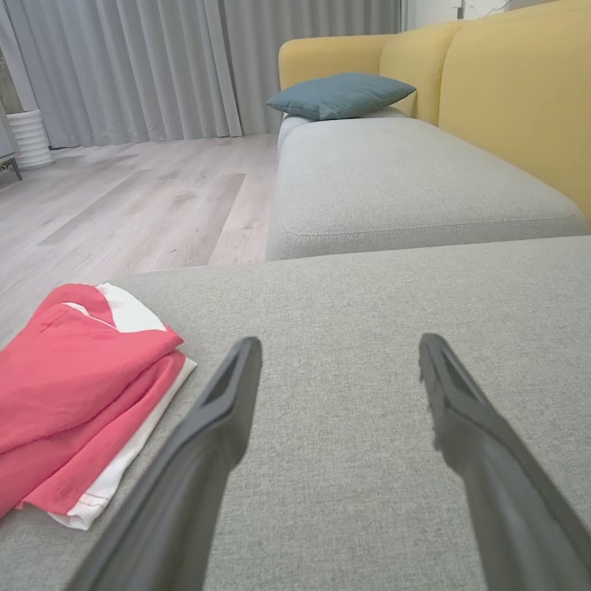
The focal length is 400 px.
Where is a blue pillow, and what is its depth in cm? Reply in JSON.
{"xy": [338, 94], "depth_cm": 158.0}
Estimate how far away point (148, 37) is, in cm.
304.8
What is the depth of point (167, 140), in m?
3.45
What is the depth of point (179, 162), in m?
2.69
